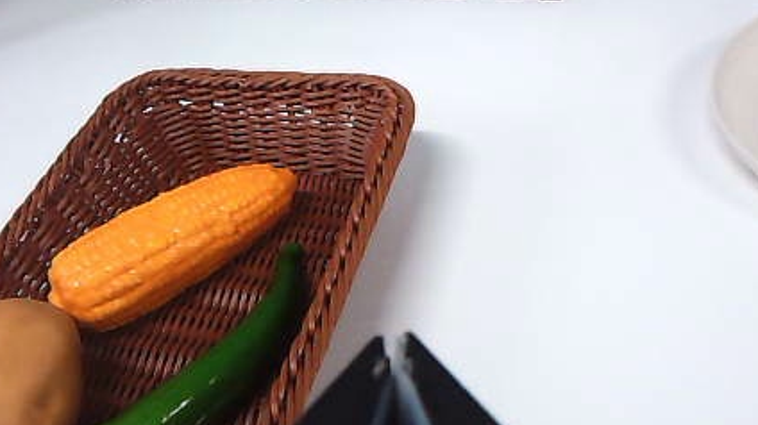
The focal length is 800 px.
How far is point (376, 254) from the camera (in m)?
0.450
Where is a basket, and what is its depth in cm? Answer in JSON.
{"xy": [176, 124], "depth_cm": 49.7}
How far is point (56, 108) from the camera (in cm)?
59.8
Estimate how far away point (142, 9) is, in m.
0.680
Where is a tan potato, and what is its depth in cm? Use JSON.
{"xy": [6, 381], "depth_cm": 33.2}
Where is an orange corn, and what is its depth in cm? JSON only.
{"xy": [168, 243], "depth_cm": 40.1}
